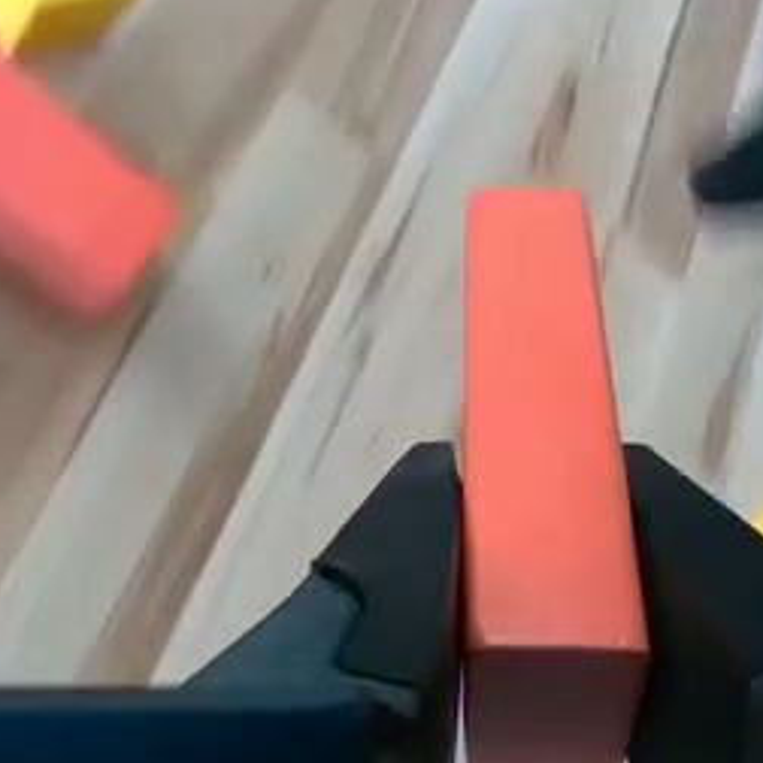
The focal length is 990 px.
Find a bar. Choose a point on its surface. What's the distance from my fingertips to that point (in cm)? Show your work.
Where the fingertips would meet: pixel (533, 498), depth ≈ 11.0 cm
Bar: pixel (546, 470), depth ≈ 8.8 cm
Forward = object depth − fingertip depth = 8.8 − 11.0 = -2.2 cm
Right of the fingertips ≈ -0.1 cm
Down from the fingertips ≈ -0.6 cm
Distance = √(forward² + right² + down²) = √((-2.2)² + (-0.1)² + (-0.6)²) = 2.3 cm
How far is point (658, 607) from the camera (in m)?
0.075
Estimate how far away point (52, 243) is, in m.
0.222
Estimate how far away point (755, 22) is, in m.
0.470
